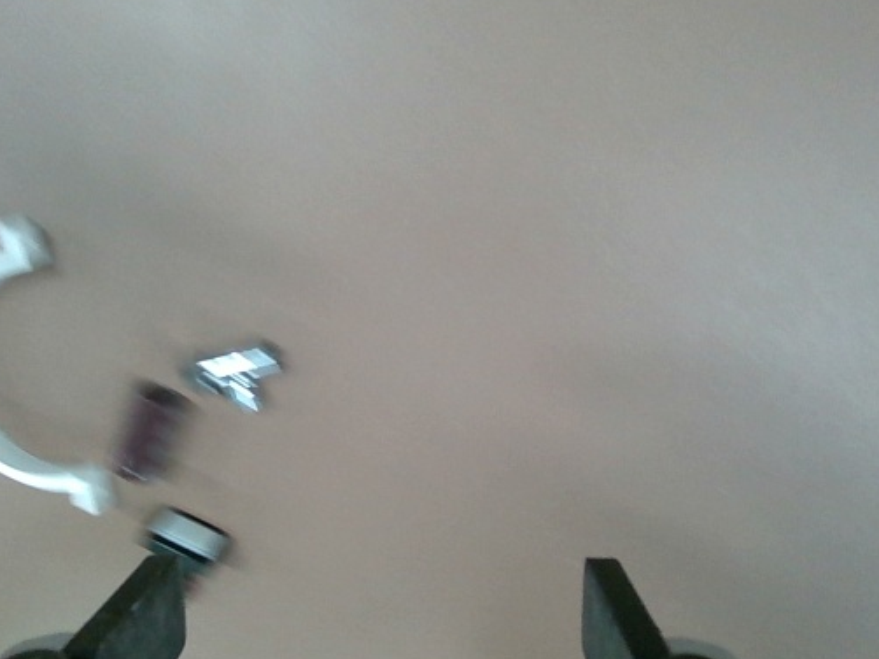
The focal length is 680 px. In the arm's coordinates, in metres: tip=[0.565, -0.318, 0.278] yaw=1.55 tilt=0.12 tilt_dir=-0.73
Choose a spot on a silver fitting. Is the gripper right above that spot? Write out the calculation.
Silver fitting: pixel (235, 374)
Spot straight below the gripper: (442, 358)
Gap right in the picture ≈ -0.132 m
Gap up in the picture ≈ -0.006 m
Picture right, in the arm's axes = (cos(yaw), sin(yaw)) = (cos(1.55), sin(1.55)) = (0.021, 1.000)
Picture up, in the arm's axes = (-sin(yaw), cos(yaw)) = (-1.000, 0.021)
Move = gap right · picture right + gap up · picture up = -0.132 · (0.021, 1.000) + (-0.006) · (-1.000, 0.021) = (0.003, -0.132) m
New position = tip + move = (0.565, -0.318) + (0.003, -0.132) = (0.568, -0.450) m
Length of the move = √(0.003² + (-0.132)²) = 0.132 m
Lined up (within 0.02 m)? 0.132 ≥ 0.02, so no
